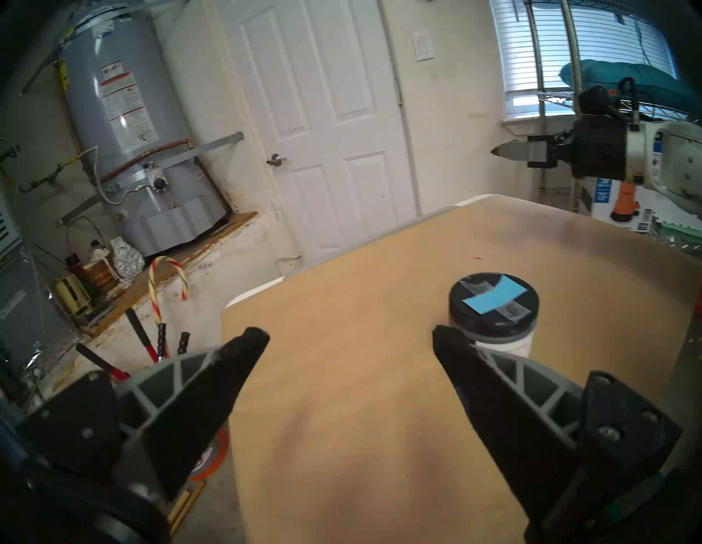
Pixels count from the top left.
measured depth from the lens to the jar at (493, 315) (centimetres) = 19.6
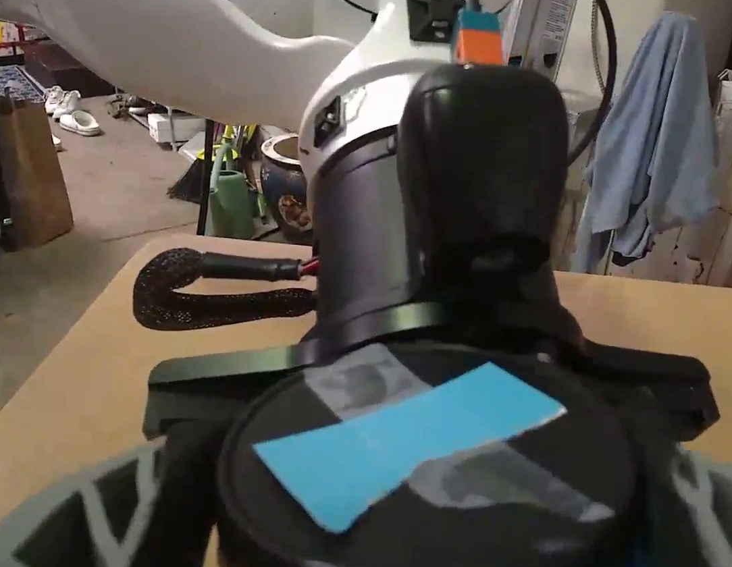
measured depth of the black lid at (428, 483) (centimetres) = 10.1
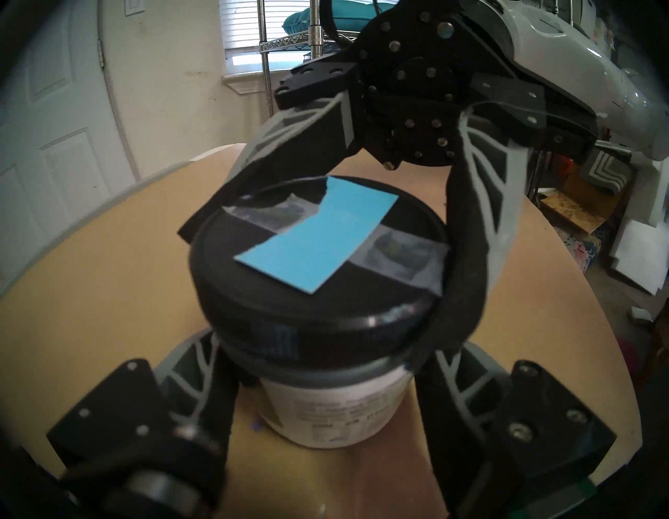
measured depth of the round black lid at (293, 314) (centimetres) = 5.2
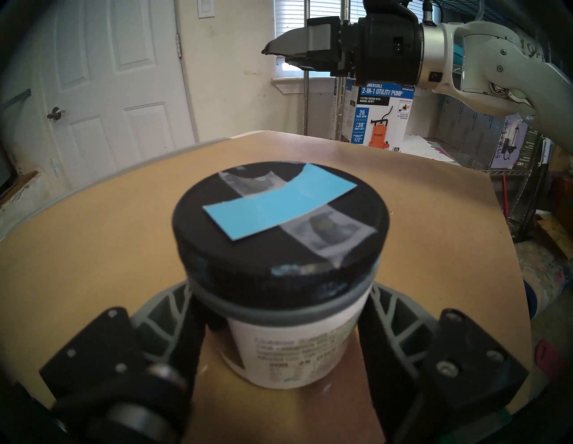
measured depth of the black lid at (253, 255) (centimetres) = 5.2
